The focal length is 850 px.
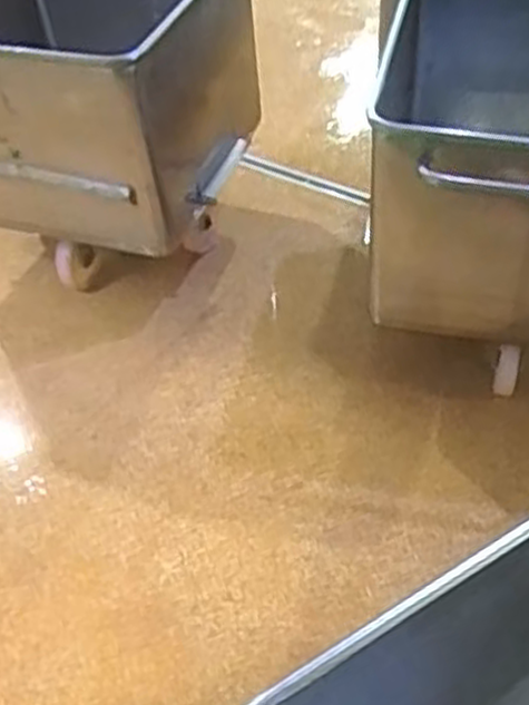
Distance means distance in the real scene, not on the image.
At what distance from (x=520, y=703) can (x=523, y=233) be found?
0.929 metres

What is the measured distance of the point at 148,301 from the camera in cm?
206.1

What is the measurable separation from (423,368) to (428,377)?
0.076 ft

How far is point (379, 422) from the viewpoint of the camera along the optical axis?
68.81 inches

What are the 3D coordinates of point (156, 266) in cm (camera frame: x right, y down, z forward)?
(-26.3, -20.7, 217.2)

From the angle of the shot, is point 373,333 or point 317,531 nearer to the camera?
point 317,531

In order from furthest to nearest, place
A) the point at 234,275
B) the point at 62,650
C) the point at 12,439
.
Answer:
the point at 234,275
the point at 12,439
the point at 62,650

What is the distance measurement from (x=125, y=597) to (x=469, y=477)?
683 mm

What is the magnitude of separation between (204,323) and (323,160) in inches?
33.43

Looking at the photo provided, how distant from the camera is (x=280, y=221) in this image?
2378mm

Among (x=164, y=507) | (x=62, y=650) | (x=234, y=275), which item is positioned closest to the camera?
(x=62, y=650)

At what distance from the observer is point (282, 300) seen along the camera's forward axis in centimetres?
210.5

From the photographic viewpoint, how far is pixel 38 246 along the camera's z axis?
7.154 feet

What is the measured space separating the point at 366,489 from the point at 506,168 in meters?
0.633

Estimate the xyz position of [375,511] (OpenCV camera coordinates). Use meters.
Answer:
(0.209, 0.300, 1.577)

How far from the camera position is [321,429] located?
5.715 ft

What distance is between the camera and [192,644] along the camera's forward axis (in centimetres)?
139.2

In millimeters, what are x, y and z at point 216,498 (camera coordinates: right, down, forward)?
(-91, 277, 1612)

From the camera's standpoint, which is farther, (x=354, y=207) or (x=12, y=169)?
(x=354, y=207)

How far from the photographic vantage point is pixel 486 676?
1038 mm

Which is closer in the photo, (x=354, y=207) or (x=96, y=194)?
(x=96, y=194)

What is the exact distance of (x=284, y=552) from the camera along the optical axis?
59.47 inches

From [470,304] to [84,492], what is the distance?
0.886 metres
